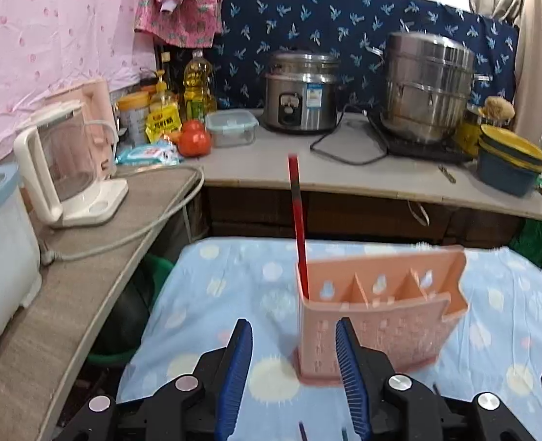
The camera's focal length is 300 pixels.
How far back is the surface at (95,213) relative to the surface at (372,381), as seen by the camera? Round it. Tell me briefly.
About 40 cm further away.
Check: the surface at (416,375) nearer than 70 cm to camera?
Yes.
Determine whether the surface at (411,329) or the surface at (161,89) is closer to the camera. Answer in a sentence.
The surface at (411,329) is nearer the lens.
Looking at this photo, what's the depth of the surface at (243,423)? Round it. Tell me briefly.
About 27 cm.
Could you tell me how far apart the surface at (95,213) and the surface at (161,89) really are? Round it. Tell me briefly.
About 48 cm.
From this vantage point, how far off is the surface at (157,349)? Round it. Tell me briefly.
Roughly 35 cm from the viewpoint.
